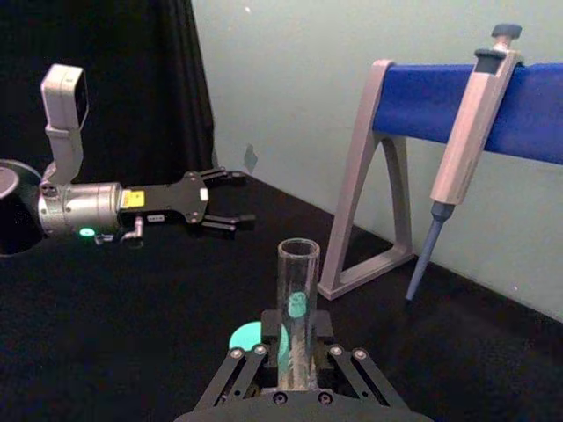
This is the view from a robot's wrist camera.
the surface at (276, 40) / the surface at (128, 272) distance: 0.49 meters
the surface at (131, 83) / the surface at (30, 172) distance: 0.60 meters
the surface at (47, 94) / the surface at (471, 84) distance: 0.33 meters
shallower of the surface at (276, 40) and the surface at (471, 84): the surface at (471, 84)
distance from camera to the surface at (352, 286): 0.44 meters
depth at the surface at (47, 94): 0.27 meters
